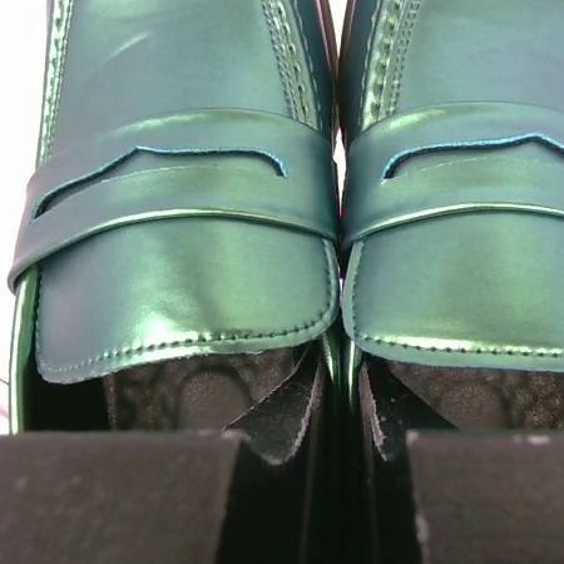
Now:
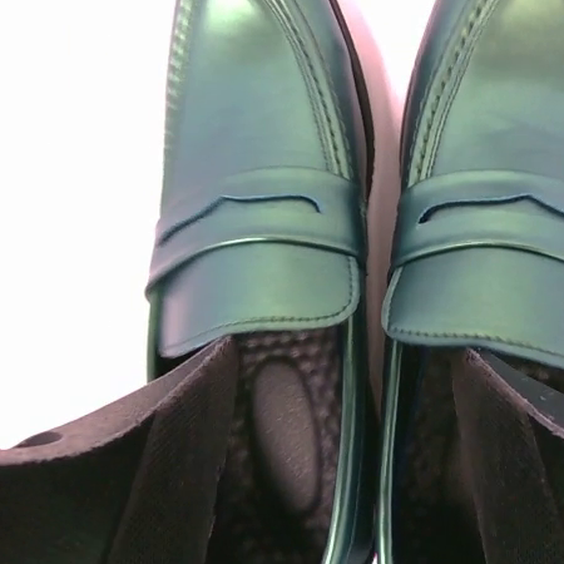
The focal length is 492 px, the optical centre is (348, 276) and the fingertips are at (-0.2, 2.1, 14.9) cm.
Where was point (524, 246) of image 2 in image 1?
[536, 208]
